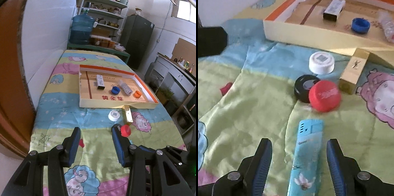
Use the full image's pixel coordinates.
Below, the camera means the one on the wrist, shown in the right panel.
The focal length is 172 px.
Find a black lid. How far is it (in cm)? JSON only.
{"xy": [304, 86], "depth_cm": 17.0}
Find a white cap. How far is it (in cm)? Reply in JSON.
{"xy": [322, 62], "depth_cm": 18.9}
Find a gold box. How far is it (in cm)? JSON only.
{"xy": [352, 75], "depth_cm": 17.1}
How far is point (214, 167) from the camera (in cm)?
13.0
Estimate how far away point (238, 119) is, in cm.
16.0
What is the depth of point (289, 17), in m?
0.28
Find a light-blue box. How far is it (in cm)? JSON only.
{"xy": [304, 167], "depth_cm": 12.2}
